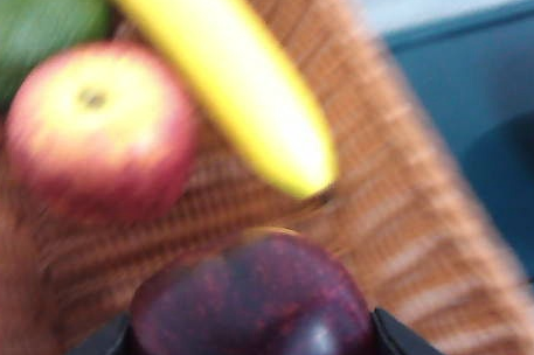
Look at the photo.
If you crop this photo a little at a time from the top edge, which of the banana or the apple gets cut off first? the banana
To pan the camera from the dull green fruit at x=22, y=28 toward the banana, which way should it turn, left or right? right
If you nudge a selection box from the banana to the apple on this image using arrow keys, do you press right or left? left
